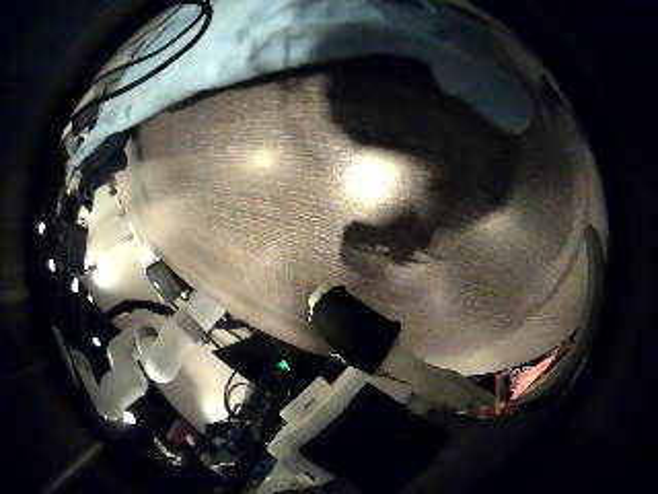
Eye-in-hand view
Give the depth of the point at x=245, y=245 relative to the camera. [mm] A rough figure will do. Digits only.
109
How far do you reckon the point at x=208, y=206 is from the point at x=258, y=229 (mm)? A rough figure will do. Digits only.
54
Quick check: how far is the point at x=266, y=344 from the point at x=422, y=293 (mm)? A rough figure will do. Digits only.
573
